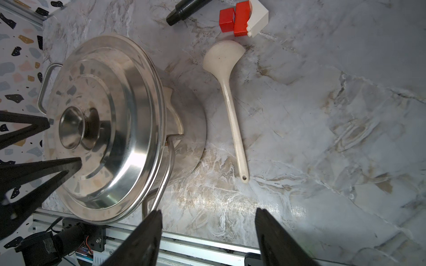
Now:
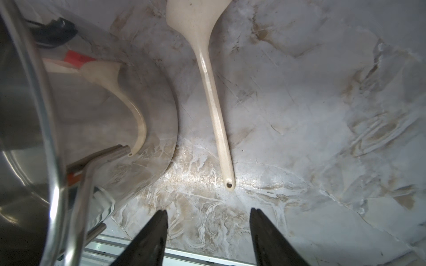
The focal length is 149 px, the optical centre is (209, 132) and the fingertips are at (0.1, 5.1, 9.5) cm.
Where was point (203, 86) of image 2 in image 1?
[225, 105]
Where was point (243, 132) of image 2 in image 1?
[254, 137]
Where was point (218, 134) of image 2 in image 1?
[235, 138]
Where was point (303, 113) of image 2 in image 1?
[296, 121]
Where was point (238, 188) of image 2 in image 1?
[251, 180]
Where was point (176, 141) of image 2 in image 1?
[204, 146]
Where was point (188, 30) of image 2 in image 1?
[216, 71]
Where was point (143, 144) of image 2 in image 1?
[178, 143]
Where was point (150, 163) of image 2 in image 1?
[183, 160]
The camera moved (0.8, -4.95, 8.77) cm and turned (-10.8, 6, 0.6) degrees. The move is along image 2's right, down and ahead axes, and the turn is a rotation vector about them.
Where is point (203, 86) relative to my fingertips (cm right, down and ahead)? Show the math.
Same point in image 1: (225, 105)
Lens distortion: small, but non-square pixels can throw off triangulation
Depth ≈ 22.5 cm
Right of the camera ≈ -1.0 cm
Down from the camera ≈ -6.4 cm
From the fingertips = (right, down, depth) - fingertips = (-1.0, -6.4, 22.5) - (0.1, 5.1, 9.5) = (-1.1, -11.5, 13.0) cm
Is that point where the fingertips would close? no
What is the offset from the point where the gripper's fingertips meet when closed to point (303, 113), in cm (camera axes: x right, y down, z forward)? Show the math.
Same point in image 1: (296, 121)
Lens distortion: small
Without the rotation = (296, 121) rotated by (10.8, -6, -0.6) degrees = (278, 93)
Disparity in x = 278 - 303 = -25 px
Pixels from centre = 278 - 209 = 69 px
Depth = (focal length * move right - pixels from centre * move ahead) / disparity = (149 * 0.8 - 69 * 8.77) / (-25) = (119.2 - 605.13) / (-25) = -485.93 / (-25) = 19.4 cm
Right of the camera ≈ 12.2 cm
Down from the camera ≈ -2.3 cm
From the fingertips = (right, down, depth) - fingertips = (12.2, -2.3, 19.4) - (0.1, 5.1, 9.5) = (12.1, -7.4, 9.9) cm
Is that point where the fingertips would close? no
